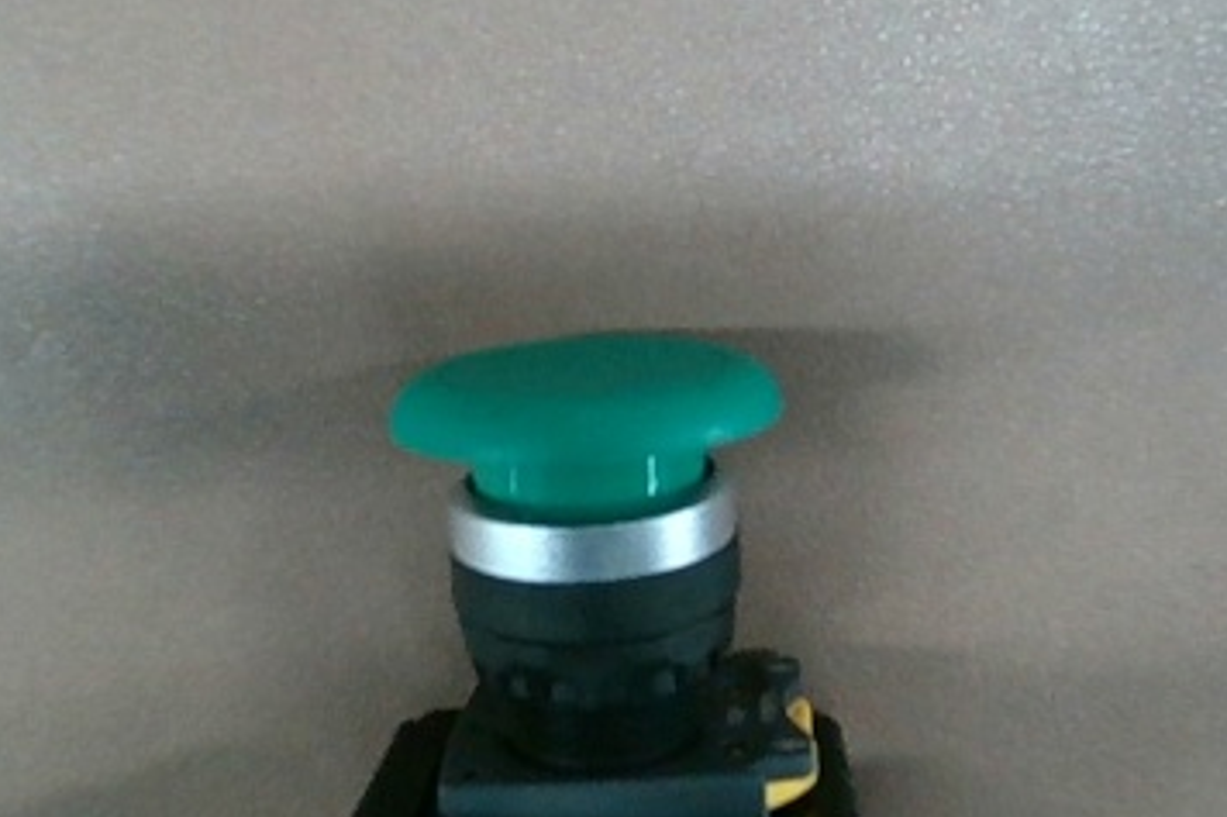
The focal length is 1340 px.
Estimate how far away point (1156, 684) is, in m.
0.15
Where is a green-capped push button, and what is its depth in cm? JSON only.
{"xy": [584, 429], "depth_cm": 12.5}
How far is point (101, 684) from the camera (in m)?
0.15
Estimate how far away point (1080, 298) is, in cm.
14.7
